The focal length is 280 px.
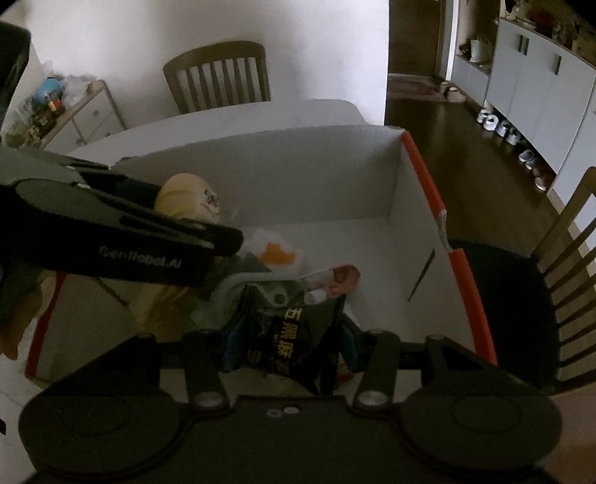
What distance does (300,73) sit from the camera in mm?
1005

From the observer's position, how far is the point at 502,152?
150.5cm

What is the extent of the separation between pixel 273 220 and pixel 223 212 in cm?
5.3

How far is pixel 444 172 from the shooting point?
55.53 inches

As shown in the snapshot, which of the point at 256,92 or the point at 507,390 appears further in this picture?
the point at 256,92

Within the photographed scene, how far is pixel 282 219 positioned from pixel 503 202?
158.2 cm

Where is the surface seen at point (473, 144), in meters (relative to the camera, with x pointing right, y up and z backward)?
(1.299, 0.790, -1.567)

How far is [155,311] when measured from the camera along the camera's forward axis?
18.3cm

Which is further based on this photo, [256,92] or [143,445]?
[256,92]

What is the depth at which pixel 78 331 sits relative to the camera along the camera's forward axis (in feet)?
0.80

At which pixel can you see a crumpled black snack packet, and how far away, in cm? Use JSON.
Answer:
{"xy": [294, 343], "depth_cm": 12.1}

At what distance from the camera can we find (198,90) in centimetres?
102.5

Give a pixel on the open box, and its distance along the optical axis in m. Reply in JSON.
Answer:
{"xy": [328, 175], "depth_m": 0.241}

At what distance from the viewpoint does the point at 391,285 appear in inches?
9.43

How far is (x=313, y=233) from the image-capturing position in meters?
0.28

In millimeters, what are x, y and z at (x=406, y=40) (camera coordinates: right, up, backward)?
(1103, 2070, -1918)

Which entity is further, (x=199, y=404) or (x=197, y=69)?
(x=197, y=69)

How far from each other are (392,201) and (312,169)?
86mm

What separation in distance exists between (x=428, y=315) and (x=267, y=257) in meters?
0.13
